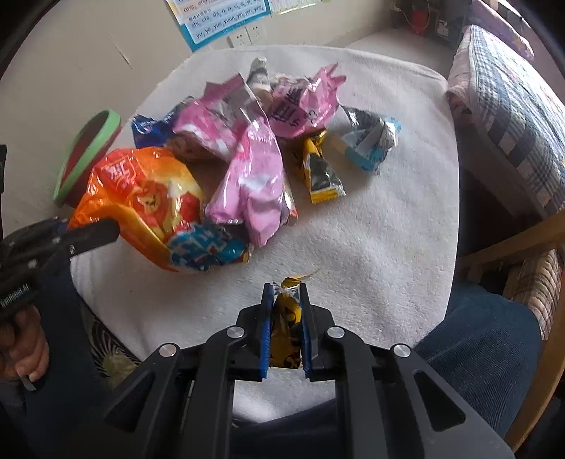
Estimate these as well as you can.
Depth of the surface at [133, 310] from the viewer (inches)? No need to be exact.
Answer: 7 inches
Between the surface at [177, 285] and the surface at [363, 295], which is nearer the lens?
Answer: The surface at [363, 295]
At what distance from the camera does the surface at [123, 124] appear (inches)? No need to be exact.
Answer: 12 inches
Determine the distance from the surface at [133, 310] to the surface at [123, 124]. Report lengths in inches. No need to be exact.
Answer: 14 inches
